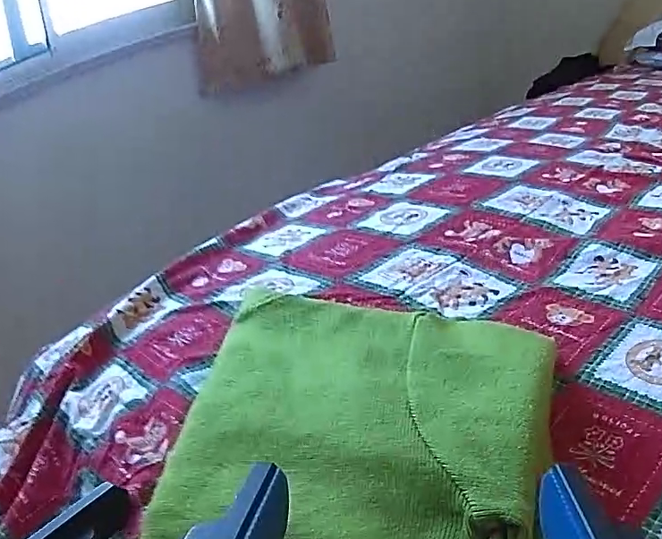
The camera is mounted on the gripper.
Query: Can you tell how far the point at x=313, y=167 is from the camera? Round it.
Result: Its depth is about 62 in.
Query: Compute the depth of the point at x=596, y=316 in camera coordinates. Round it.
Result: The camera is 14 in from the point at x=596, y=316.
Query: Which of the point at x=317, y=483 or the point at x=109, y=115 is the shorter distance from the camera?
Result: The point at x=317, y=483 is closest.
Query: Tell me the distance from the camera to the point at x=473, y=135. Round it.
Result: Estimated at 34 in.
